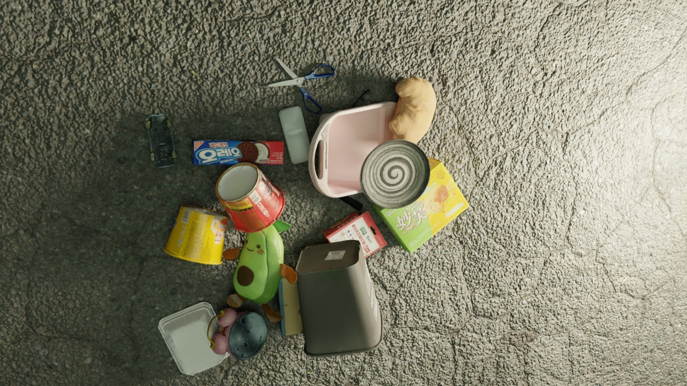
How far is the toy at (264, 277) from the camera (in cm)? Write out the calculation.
Opposite edges: (277, 220), (276, 322)
True size ≈ 24.1 cm
Size in pixels = √((277 - 276)² + (322 - 220)²) = 102 px
Focal length ≈ 490 px
Depth = focal length × true size / size in pixels = 490 × 24.1 / 102 = 115.8 cm
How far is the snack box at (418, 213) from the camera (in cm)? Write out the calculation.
Opposite edges: (389, 229), (453, 178)
True size ≈ 21.5 cm
Size in pixels = √((453 - 389)² + (229 - 178)²) = 82 px
Depth = focal length × true size / size in pixels = 490 × 21.5 / 82 = 128.5 cm
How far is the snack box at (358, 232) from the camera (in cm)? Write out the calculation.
Opposite edges: (327, 241), (369, 213)
True size ≈ 13.1 cm
Size in pixels = √((369 - 327)² + (241 - 213)²) = 50 px
Depth = focal length × true size / size in pixels = 490 × 13.1 / 50 = 128.4 cm
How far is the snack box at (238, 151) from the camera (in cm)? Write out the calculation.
Opposite edges: (193, 152), (283, 152)
True size ≈ 21.0 cm
Size in pixels = 283 - 193 = 90 px
Depth = focal length × true size / size in pixels = 490 × 21.0 / 90 = 114.3 cm
